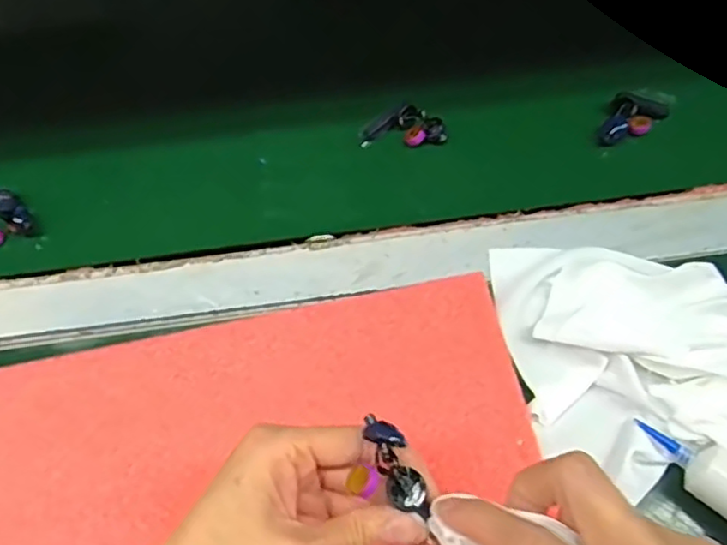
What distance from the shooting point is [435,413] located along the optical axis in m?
0.311

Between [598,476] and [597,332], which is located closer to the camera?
[598,476]

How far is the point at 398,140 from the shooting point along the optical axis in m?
0.397

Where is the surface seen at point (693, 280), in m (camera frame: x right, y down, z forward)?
(0.174, 0.004, 0.339)

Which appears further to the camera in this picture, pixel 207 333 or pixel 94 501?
pixel 207 333

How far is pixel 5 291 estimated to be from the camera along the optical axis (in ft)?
1.168

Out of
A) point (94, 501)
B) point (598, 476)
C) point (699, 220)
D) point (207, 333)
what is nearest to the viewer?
point (598, 476)

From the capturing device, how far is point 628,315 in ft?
1.068

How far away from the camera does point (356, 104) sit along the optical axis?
0.412 m

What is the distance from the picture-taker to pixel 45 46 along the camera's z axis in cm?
118.0

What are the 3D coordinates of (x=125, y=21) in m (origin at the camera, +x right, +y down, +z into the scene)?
(-0.441, -0.465, 1.193)

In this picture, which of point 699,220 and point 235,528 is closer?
point 235,528

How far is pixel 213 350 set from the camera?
12.93 inches

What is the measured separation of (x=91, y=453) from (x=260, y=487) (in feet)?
0.387

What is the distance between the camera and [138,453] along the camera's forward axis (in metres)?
0.306

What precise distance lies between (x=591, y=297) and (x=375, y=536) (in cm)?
17.0

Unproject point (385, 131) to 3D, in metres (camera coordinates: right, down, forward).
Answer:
(0.014, -0.087, 0.399)

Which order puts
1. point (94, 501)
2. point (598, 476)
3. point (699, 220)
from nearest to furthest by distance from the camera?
point (598, 476) → point (94, 501) → point (699, 220)

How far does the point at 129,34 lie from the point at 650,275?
1132 mm

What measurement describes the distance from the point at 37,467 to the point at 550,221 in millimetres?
296

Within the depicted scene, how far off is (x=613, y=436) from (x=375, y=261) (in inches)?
5.92

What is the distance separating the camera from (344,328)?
33.0 cm
